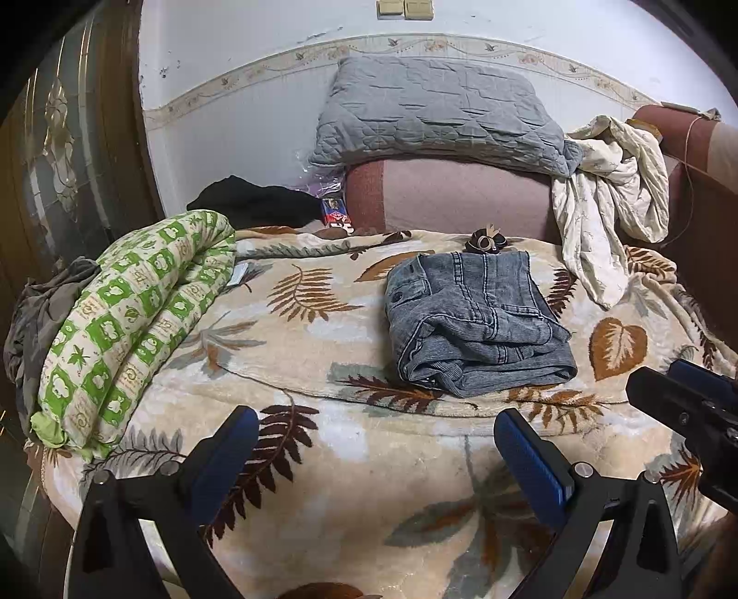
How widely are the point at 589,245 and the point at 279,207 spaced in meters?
0.693

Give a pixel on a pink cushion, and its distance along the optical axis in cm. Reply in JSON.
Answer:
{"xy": [452, 198], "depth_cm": 57.6}

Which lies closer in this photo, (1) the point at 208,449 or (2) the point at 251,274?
(1) the point at 208,449

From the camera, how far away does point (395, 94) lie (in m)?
0.507

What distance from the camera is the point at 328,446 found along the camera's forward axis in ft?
0.760

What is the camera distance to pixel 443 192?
0.576 meters

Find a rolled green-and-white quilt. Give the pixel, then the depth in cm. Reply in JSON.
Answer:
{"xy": [134, 318], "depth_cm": 25.7}

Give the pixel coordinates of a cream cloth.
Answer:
[609,194]

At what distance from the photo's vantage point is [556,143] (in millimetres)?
447

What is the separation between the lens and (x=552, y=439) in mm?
215

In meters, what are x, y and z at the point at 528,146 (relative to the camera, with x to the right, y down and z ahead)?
(0.346, -0.389, 0.466)

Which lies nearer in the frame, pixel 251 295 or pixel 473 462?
pixel 473 462

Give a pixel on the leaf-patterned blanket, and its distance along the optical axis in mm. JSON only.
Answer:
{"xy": [323, 415], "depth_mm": 258}

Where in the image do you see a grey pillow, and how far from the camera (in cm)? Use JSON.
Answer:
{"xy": [438, 120], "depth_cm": 49.0}

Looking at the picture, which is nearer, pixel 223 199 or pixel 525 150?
pixel 525 150

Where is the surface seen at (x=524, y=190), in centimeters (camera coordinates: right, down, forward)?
(35.5, -30.6, 53.9)

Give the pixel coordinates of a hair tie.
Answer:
[485,242]

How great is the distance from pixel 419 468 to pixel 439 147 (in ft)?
2.032

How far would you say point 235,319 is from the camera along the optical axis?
0.392 meters

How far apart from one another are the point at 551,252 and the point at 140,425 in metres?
0.766

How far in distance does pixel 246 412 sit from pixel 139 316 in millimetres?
301

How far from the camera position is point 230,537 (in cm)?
15.6

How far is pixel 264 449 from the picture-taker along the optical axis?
0.225 m
